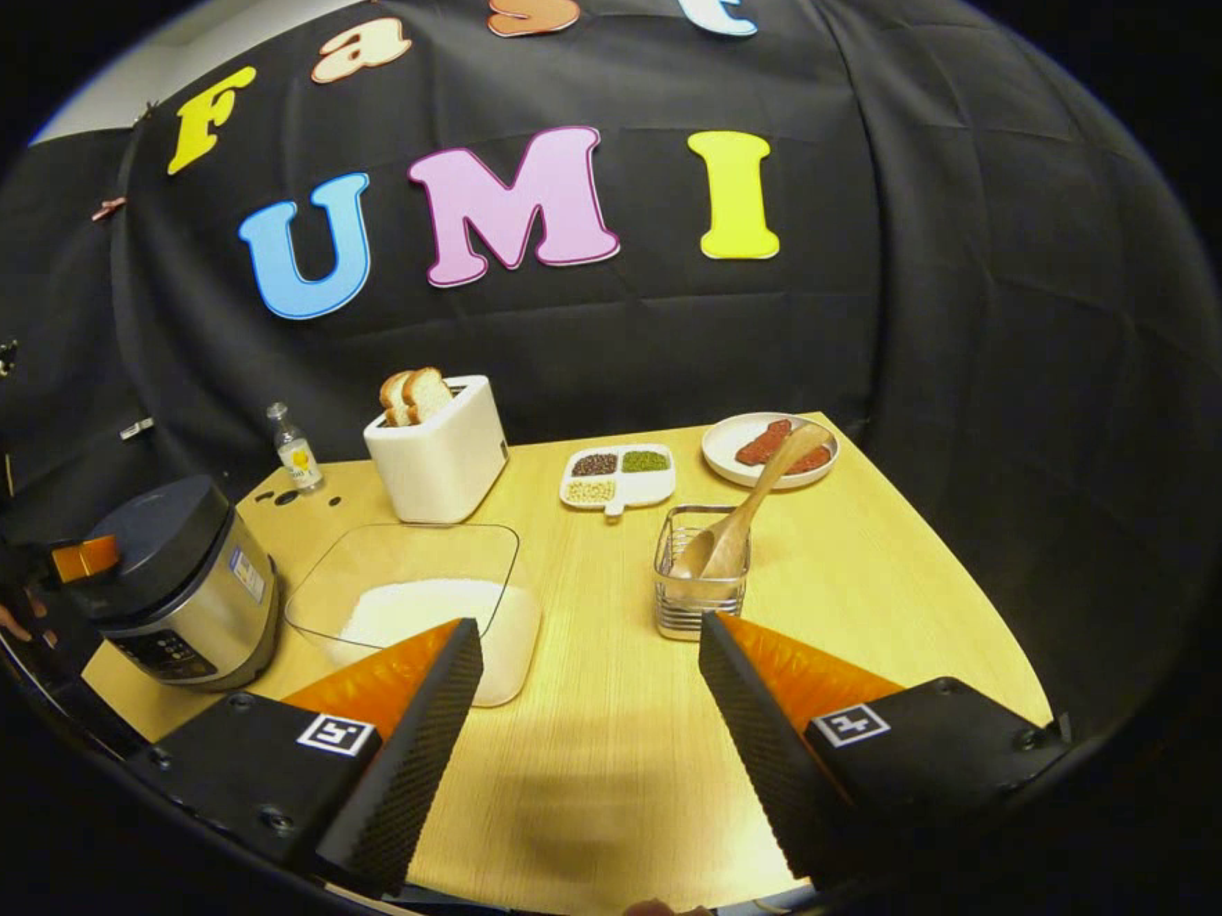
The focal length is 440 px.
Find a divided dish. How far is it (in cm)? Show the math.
Pixel: (619, 473)
Endpoints: (560, 486), (676, 476)
Span in the image = sqrt((676 - 560)^2 + (486 - 476)^2) = 116 px
Physical span ≈ 16.6 cm
Depth = focal length * physical span / span in the image = 440 * 16.6 / 116 = 63.0 cm
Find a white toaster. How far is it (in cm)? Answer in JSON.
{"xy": [436, 453], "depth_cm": 54.5}
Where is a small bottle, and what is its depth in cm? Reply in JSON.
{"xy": [294, 446], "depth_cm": 68.7}
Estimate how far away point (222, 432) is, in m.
0.853
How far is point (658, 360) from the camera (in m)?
0.846
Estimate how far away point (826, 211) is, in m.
0.726
